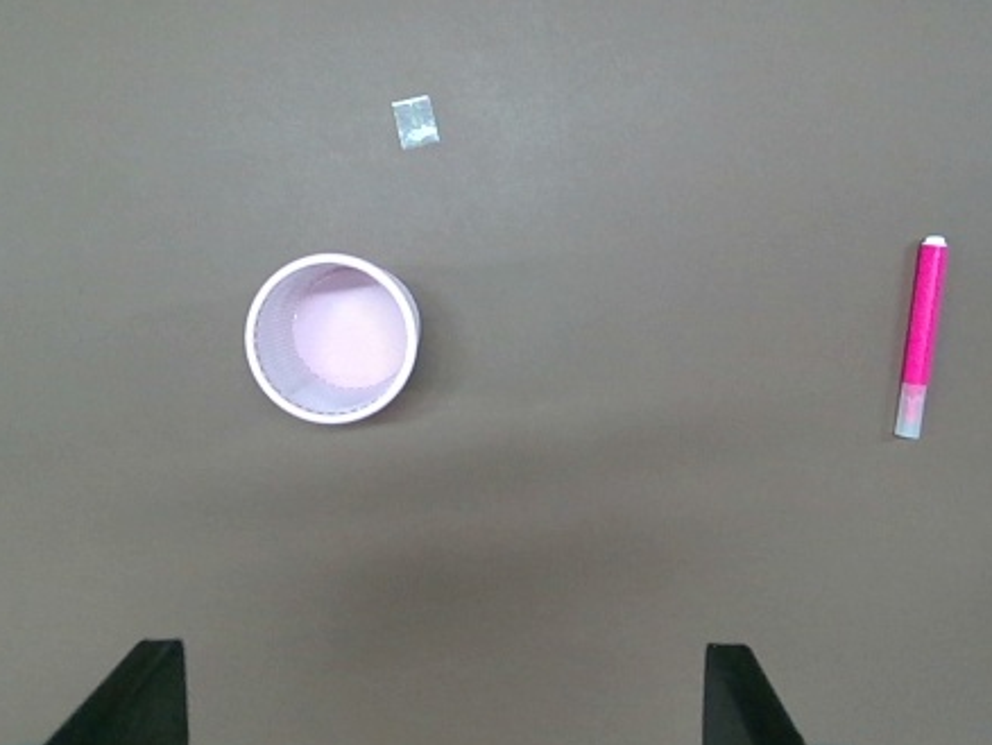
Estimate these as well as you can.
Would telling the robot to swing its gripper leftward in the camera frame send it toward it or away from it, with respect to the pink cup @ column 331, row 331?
toward it
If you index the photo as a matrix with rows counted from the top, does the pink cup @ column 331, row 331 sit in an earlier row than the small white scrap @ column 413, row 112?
no
